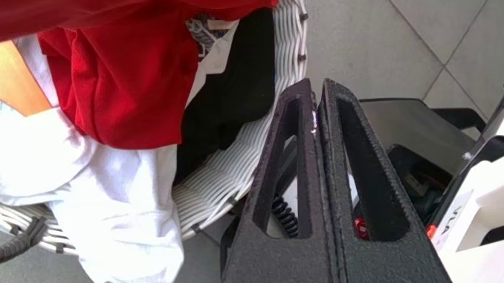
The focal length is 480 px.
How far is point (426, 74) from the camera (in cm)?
106.9
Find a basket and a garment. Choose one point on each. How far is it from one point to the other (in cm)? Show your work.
Basket: pixel (207, 193), depth ≈ 50.2 cm
Garment: pixel (233, 99), depth ≈ 48.4 cm
Offset across the image ≈ 10.1 cm
Depth offset = 50.2 - 48.4 = 1.8 cm
Total distance = √(offset across the image² + depth offset²) = √(10.1² + 1.8²) = 10.3 cm
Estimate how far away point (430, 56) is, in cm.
107.7
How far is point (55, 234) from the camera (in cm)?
41.1
